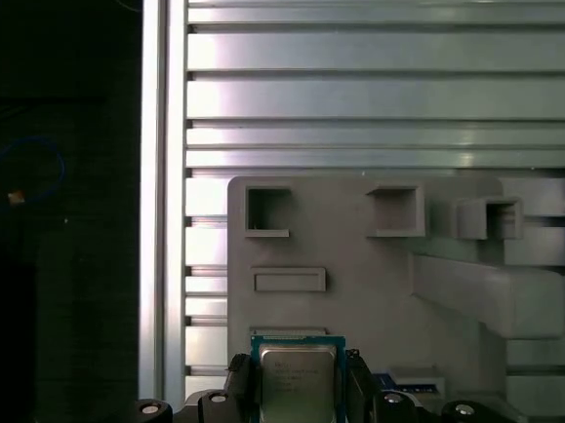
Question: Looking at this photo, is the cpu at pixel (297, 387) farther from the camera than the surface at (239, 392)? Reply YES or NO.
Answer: YES.

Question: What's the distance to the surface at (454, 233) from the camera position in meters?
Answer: 0.302 meters or so.

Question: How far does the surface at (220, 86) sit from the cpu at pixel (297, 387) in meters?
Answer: Around 0.247 meters.

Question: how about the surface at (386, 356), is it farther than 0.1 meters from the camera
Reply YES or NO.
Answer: YES.

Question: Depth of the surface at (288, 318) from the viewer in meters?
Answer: Maybe 0.299 meters.

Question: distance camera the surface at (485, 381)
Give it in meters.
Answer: I'd estimate 0.300 meters.

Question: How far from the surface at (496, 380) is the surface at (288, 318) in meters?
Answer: Roughly 0.171 meters in a straight line.

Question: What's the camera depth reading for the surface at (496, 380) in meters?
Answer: That's 0.300 meters.

